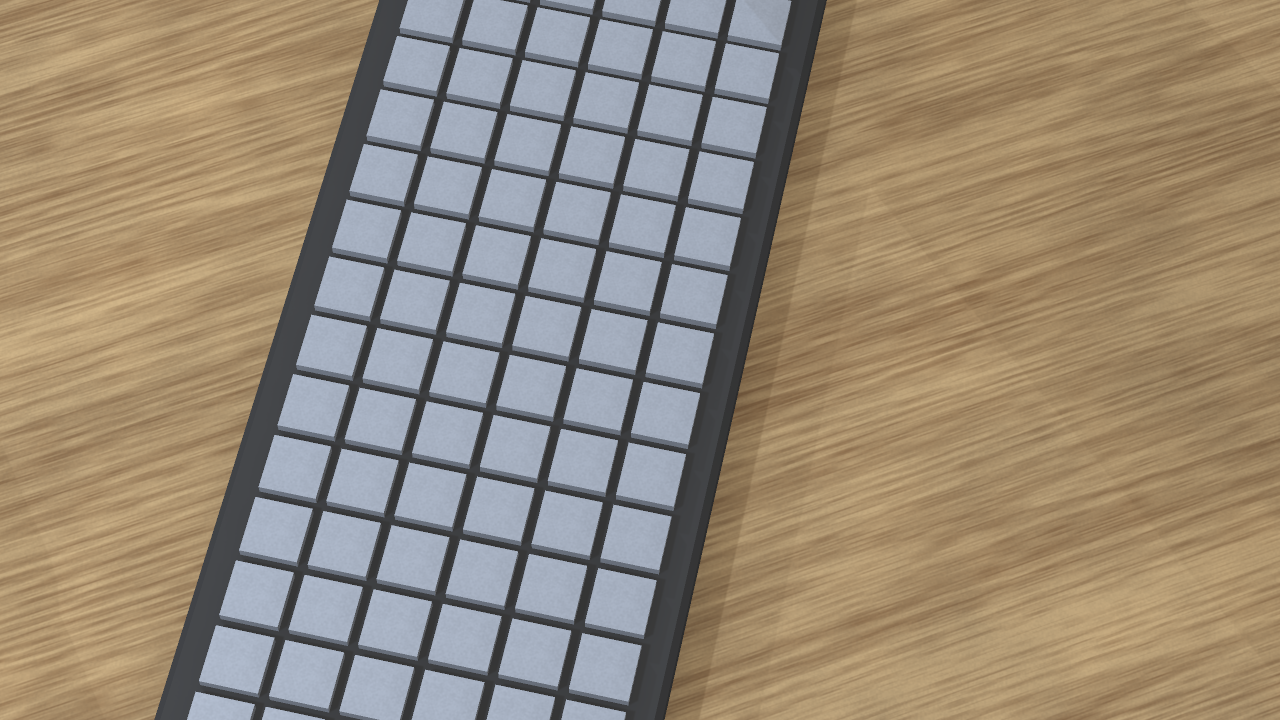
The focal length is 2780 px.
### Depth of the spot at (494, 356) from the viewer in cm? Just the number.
77.3

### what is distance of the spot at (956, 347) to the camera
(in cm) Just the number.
79.6

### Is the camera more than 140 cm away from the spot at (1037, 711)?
No.

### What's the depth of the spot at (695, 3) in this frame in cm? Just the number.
82.7

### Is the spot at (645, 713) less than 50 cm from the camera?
No.

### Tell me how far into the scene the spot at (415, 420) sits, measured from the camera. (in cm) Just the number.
76.7

